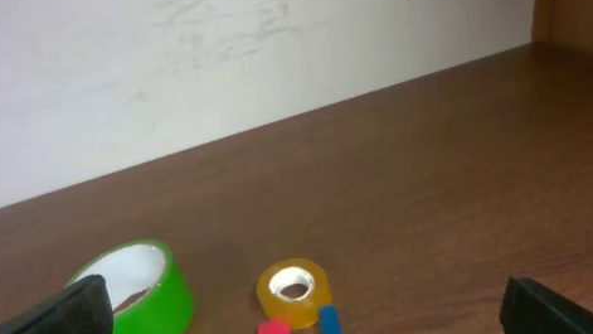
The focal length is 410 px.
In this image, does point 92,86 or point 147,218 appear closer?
point 147,218

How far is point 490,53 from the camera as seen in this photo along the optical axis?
0.662 metres

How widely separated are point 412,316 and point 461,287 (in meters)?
0.044

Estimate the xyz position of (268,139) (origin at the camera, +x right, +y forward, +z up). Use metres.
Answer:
(-0.039, 0.590, 0.040)

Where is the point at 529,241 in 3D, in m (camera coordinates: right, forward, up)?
(0.185, 0.320, -0.059)

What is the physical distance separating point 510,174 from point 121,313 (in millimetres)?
360

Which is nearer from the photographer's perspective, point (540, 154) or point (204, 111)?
point (540, 154)

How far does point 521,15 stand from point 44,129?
0.746 metres

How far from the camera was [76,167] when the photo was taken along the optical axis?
606 mm

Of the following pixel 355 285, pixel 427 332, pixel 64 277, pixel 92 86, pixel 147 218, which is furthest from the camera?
pixel 92 86

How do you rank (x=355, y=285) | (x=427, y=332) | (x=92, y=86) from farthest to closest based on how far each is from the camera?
(x=92, y=86) > (x=355, y=285) > (x=427, y=332)

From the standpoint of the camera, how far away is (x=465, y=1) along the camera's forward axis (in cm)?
60.8

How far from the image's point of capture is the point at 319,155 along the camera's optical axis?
51.6 centimetres

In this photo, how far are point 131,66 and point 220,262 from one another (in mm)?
319

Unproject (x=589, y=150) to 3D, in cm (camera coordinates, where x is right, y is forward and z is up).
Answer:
(29.3, 39.4, 1.6)

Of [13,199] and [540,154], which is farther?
[13,199]

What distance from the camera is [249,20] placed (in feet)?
1.827

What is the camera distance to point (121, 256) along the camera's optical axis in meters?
0.357

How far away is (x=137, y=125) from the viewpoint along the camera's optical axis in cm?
59.6

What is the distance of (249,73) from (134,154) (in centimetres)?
21.1

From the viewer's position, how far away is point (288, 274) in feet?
1.093

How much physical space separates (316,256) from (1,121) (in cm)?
47.6

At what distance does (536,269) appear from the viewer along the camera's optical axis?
0.298m
